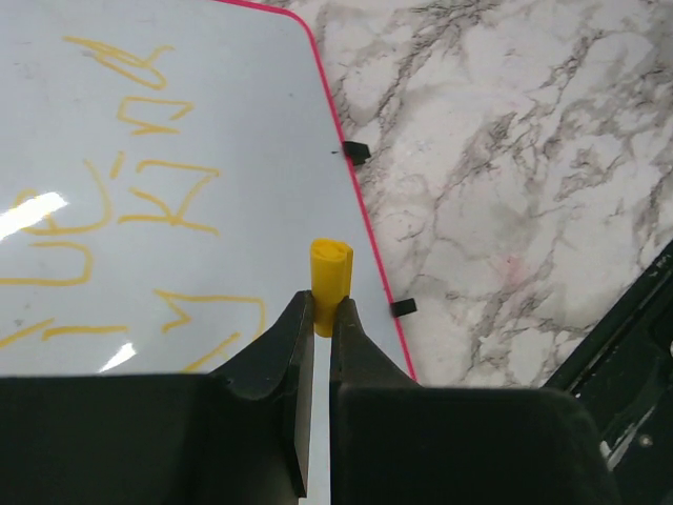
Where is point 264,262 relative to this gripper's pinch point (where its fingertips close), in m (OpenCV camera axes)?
(-0.049, -0.015, 0.156)

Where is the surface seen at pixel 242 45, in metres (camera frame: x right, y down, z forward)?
(-0.081, -0.177, 0.342)

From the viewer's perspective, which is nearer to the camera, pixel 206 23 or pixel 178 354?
pixel 178 354

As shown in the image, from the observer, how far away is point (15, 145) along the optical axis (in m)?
0.236

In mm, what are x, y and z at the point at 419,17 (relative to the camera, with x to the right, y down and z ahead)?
(84, -254, 432)

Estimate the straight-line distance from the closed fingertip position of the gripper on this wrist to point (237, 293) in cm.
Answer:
15.4

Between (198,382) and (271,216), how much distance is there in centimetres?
28.9

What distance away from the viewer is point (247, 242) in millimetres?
302

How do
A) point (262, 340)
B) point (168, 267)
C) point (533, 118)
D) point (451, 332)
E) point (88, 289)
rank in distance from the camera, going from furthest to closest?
1. point (533, 118)
2. point (451, 332)
3. point (168, 267)
4. point (88, 289)
5. point (262, 340)

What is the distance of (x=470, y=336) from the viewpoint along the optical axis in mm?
395

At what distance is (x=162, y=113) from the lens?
0.948 ft

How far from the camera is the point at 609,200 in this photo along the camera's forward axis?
0.422 metres

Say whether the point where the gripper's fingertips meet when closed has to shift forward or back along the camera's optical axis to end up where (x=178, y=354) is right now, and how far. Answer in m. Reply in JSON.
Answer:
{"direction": "forward", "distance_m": 0.108}

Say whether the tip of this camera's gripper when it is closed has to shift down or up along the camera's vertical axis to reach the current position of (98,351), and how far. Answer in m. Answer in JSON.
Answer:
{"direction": "down", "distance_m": 0.035}

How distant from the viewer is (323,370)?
0.273 feet

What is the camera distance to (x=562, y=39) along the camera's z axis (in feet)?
1.448

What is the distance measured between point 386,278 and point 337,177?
107 mm

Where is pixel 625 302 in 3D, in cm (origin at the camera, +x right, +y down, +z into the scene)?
(28.9, 4.5, 41.1)

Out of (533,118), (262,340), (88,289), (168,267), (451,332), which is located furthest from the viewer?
(533,118)

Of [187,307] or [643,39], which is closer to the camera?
[187,307]

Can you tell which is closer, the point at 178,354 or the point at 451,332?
the point at 178,354

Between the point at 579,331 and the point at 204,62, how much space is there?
1.373ft

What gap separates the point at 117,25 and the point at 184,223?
0.149 m

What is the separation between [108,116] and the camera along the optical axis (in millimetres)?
268

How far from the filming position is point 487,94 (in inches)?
16.81

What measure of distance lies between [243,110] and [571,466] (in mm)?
337

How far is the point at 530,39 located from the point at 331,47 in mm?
215
